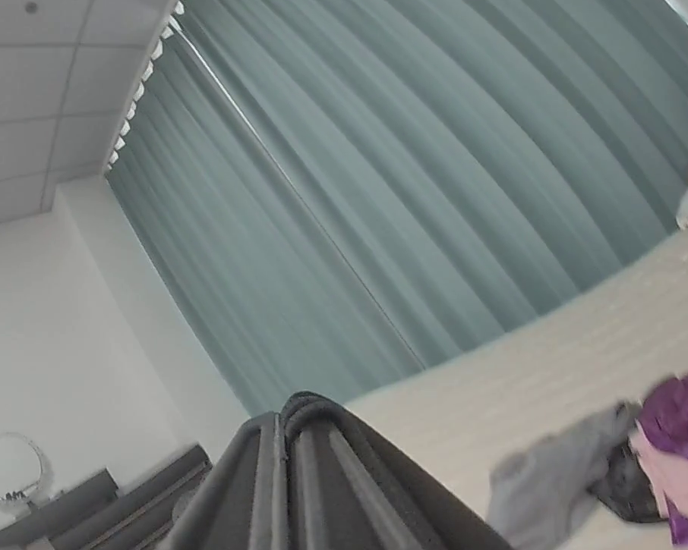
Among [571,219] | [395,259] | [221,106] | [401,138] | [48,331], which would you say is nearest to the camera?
[571,219]

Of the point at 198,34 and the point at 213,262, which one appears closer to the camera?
the point at 198,34

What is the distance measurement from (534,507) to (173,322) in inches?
112.78

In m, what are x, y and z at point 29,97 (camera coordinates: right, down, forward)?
(-1.931, -1.063, 1.786)

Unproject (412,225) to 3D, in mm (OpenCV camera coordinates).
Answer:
(309, -214, 1754)

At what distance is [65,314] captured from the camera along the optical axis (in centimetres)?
263.3

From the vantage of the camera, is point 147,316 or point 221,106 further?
point 147,316

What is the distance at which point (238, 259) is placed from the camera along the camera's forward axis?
2422 millimetres

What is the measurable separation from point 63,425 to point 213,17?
114.95 inches

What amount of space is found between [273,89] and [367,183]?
2.313 ft

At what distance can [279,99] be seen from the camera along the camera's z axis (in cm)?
185.6

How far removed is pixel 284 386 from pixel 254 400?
418 mm

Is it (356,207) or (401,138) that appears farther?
(356,207)

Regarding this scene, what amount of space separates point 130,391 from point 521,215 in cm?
286.2

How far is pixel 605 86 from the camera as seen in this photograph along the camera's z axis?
1.180 metres

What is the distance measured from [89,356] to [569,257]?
10.251 feet

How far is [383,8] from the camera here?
4.722 ft

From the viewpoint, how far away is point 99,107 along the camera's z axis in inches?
90.72

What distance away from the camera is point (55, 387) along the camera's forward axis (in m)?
2.375

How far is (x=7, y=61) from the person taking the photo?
1.467m

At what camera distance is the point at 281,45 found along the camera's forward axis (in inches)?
68.27

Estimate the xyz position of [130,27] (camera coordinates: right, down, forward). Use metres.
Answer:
(-1.294, -1.524, 1.901)

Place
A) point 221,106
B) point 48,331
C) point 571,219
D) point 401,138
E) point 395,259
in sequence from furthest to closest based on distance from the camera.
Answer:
point 48,331 > point 221,106 > point 395,259 > point 401,138 > point 571,219
